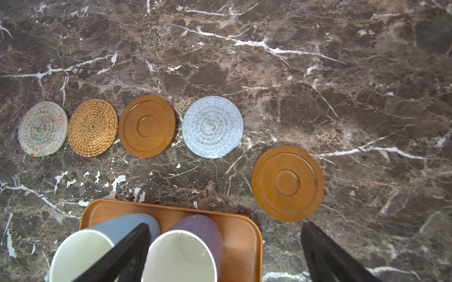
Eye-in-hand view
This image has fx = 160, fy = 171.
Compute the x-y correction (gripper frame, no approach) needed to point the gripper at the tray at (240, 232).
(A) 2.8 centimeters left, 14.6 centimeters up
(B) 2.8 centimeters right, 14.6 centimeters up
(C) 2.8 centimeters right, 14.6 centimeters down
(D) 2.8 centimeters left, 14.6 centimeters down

(C)

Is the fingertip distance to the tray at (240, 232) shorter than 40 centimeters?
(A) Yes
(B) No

(A)

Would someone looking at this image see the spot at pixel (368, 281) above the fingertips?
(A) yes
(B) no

(B)

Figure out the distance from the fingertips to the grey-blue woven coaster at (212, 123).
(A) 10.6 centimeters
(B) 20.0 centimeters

(B)

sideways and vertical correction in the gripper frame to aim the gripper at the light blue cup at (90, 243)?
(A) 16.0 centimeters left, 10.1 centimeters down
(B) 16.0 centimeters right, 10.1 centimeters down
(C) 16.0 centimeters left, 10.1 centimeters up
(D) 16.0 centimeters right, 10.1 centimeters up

(A)

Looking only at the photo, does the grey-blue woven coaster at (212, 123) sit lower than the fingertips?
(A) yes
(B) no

(B)

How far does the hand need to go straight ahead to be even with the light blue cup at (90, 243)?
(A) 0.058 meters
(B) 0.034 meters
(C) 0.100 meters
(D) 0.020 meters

(A)

